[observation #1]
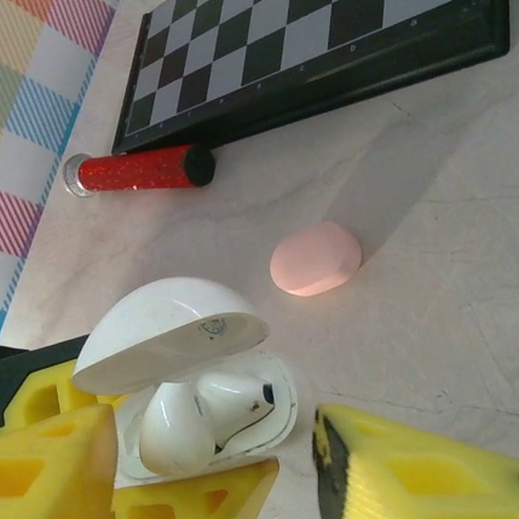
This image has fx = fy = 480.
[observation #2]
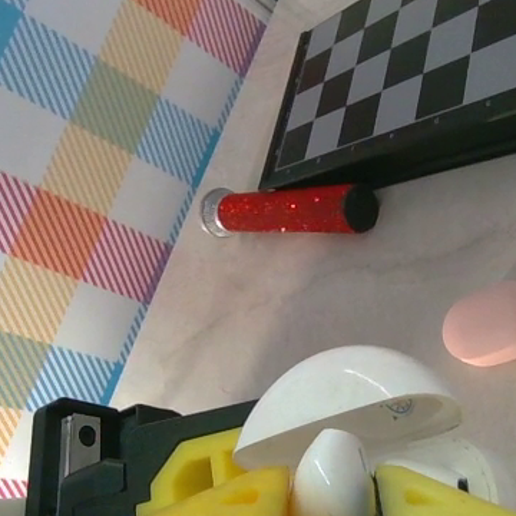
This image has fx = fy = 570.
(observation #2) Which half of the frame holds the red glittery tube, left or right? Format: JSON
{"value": "right"}
